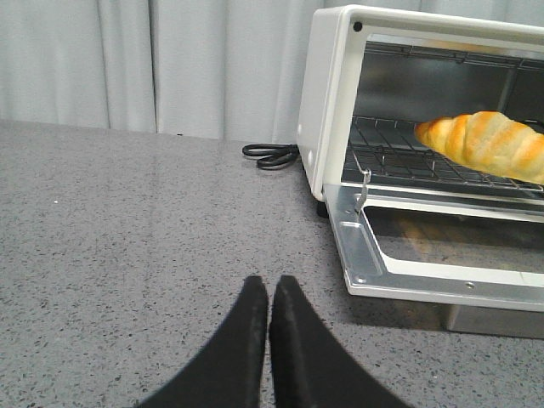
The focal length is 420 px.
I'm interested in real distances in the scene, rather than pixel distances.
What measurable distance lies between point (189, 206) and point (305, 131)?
0.167 metres

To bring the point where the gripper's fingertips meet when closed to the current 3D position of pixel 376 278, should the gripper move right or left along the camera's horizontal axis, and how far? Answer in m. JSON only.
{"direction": "right", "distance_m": 0.069}

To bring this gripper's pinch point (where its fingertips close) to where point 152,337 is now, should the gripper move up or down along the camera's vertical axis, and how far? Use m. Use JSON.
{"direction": "down", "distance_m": 0.060}

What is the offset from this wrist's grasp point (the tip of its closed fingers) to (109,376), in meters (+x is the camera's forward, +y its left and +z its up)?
(0.115, 0.089, -0.070)

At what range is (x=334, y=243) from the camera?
0.393m

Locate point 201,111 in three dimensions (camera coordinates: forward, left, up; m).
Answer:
(0.663, 0.112, 0.119)

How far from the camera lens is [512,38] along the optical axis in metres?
0.361

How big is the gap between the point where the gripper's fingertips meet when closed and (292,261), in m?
0.243

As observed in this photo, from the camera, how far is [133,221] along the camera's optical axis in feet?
1.296

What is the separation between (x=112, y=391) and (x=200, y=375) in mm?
188

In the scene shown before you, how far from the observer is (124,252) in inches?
13.58

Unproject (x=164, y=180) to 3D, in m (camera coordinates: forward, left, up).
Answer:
(0.494, 0.127, 0.008)

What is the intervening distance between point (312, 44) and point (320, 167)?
0.187m

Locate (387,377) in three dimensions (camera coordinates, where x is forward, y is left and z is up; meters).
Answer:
(0.249, -0.068, -0.112)

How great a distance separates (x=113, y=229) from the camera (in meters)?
0.378

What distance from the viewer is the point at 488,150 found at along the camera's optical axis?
375 mm

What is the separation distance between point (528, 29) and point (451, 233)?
20.0 cm

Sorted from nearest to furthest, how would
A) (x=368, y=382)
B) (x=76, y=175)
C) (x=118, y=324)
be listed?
(x=368, y=382) → (x=118, y=324) → (x=76, y=175)

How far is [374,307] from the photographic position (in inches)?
12.18

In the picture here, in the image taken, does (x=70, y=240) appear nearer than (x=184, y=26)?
Yes

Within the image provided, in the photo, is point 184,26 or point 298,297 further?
point 184,26

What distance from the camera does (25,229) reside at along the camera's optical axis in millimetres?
364

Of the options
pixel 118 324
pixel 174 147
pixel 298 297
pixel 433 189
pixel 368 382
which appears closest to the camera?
pixel 368 382

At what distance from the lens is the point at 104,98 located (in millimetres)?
650

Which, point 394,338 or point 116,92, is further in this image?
point 116,92

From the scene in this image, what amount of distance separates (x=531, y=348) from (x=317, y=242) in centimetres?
18.0

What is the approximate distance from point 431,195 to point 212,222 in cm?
21.8
